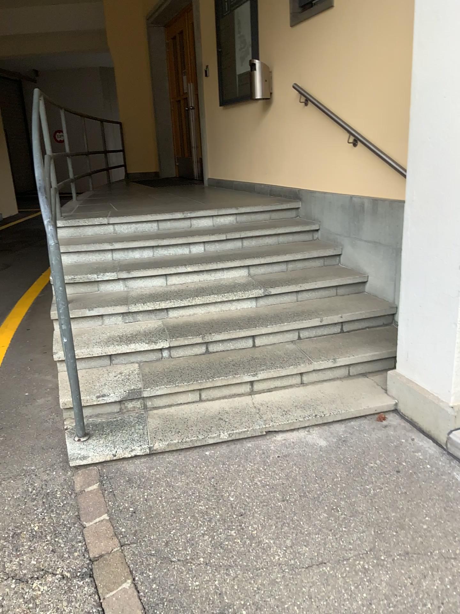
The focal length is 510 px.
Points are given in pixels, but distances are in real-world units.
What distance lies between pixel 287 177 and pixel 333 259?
1072 millimetres

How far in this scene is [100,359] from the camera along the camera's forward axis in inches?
117

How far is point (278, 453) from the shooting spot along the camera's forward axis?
8.09 ft

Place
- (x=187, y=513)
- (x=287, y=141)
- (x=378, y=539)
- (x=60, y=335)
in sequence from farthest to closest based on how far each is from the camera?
(x=287, y=141) → (x=60, y=335) → (x=187, y=513) → (x=378, y=539)

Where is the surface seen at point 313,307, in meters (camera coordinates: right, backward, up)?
(0.57, -3.41, -0.05)

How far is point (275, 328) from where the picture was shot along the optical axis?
3244 millimetres

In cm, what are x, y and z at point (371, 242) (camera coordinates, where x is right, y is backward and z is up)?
(98, -350, 40)

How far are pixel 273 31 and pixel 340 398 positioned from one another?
3.41 m

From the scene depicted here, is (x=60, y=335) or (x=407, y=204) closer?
(x=407, y=204)

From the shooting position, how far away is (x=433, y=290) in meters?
2.38

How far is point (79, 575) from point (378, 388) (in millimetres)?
1799

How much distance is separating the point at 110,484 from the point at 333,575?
1.05 meters

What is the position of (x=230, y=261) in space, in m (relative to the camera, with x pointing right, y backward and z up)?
(0.01, -3.74, 0.29)

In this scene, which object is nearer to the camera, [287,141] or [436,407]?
[436,407]

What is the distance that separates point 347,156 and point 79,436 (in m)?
2.61

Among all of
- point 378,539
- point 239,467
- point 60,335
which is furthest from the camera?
point 60,335

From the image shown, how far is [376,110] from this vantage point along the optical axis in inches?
129

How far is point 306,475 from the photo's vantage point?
231 centimetres

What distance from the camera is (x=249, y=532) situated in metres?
1.99

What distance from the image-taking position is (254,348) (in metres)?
3.12

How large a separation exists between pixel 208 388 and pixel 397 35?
7.73 feet

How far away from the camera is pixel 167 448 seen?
249cm

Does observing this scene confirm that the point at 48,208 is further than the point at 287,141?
No
